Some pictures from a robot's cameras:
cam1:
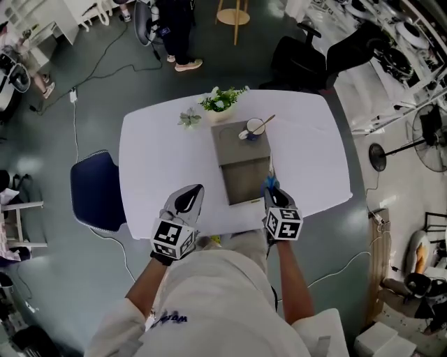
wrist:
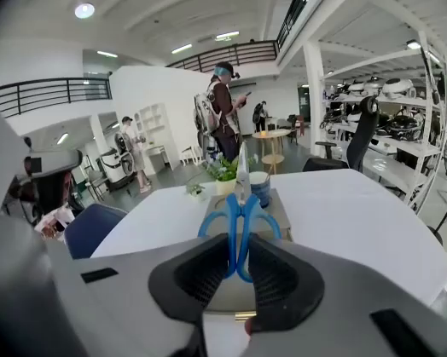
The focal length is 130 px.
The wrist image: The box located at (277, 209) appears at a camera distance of 34.5 cm.
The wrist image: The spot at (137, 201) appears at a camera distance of 247.9 cm.
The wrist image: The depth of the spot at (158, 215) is 53.8 cm.
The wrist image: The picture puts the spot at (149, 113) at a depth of 336.8 cm.
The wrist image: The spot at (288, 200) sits 43.6 cm from the camera.
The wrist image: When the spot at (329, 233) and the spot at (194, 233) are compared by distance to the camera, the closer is the spot at (329, 233).
